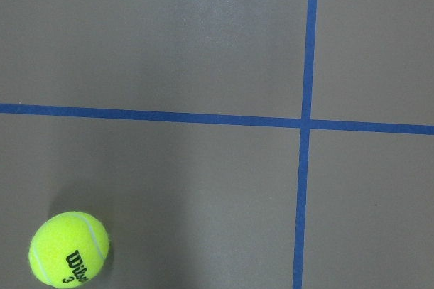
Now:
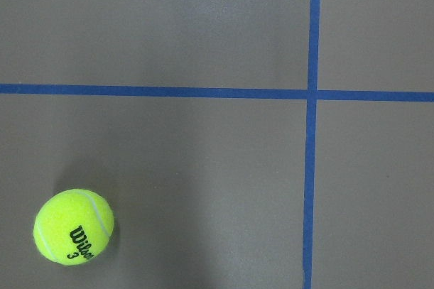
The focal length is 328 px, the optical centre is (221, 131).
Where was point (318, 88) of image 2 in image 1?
[312, 117]
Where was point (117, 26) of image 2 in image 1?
[118, 51]
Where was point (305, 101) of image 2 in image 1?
[298, 129]
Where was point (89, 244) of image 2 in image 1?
[85, 268]
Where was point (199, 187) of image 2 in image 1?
[193, 210]
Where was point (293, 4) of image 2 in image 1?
[290, 36]
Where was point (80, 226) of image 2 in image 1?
[77, 251]
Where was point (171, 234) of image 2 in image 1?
[165, 257]
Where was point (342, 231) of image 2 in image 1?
[331, 256]
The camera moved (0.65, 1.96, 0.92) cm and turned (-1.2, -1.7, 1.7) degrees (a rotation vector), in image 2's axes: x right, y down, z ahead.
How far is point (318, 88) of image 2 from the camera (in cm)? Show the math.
In image 1: (312, 117)
Lens distortion: small
With the camera's turn undone = (312, 117) rotated by (1.2, 1.7, -1.7) degrees = (322, 107)
Parallax in y = 107 - 88 = 19 px
Pixels from centre = 107 - 131 = -24 px
Depth = (focal length * move down - pixels from centre * move ahead) / parallax = (328 * 1.96 - (-24) * 0.92) / 19 = (642.88 - (-22.08)) / 19 = 664.96 / 19 = 35.0 cm
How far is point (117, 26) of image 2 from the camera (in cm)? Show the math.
In image 1: (118, 51)
Lens distortion: small
With the camera's turn undone = (118, 51) rotated by (1.2, 1.7, -1.7) degrees = (126, 47)
Parallax in y = 47 - 26 = 21 px
Pixels from centre = 47 - 131 = -84 px
Depth = (focal length * move down - pixels from centre * move ahead) / parallax = (328 * 1.96 - (-84) * 0.92) / 21 = (642.88 - (-77.28)) / 21 = 720.16 / 21 = 34.3 cm
